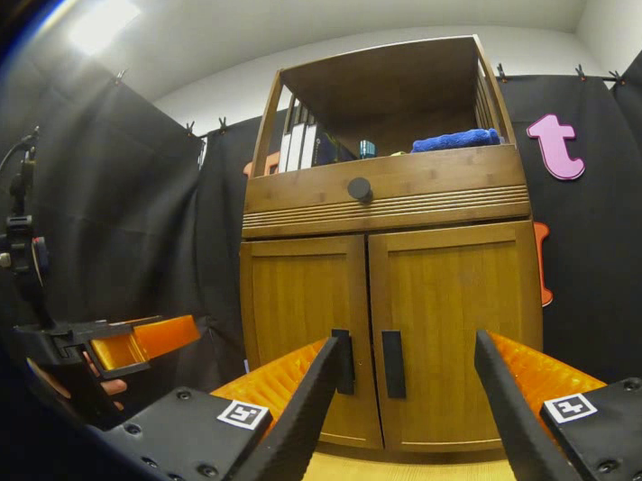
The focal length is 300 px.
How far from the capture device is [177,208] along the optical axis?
126.4 centimetres

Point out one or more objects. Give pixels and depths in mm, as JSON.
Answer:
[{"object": "wooden shoe cabinet", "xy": [386, 243], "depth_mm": 486}]

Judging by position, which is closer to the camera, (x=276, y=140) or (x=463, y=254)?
(x=463, y=254)

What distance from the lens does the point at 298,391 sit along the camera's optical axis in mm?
104

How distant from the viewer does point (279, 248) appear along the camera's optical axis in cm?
57.7

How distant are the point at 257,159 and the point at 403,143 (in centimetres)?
54.0

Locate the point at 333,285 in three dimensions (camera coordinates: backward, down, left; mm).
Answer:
(-516, 93, -19)

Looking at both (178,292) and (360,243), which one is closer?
(360,243)

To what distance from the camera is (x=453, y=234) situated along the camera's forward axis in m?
0.436

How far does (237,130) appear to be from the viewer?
1421mm

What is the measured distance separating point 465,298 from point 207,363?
1189 millimetres

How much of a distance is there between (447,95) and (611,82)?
964mm

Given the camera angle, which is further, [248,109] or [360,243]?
[248,109]

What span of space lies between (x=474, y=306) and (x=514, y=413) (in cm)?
38.6

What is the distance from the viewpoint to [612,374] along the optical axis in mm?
501

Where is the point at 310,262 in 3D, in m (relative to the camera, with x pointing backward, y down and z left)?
(-0.543, 0.047, 0.021)

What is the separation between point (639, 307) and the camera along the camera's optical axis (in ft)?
1.611

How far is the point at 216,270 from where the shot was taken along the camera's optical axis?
4.145ft
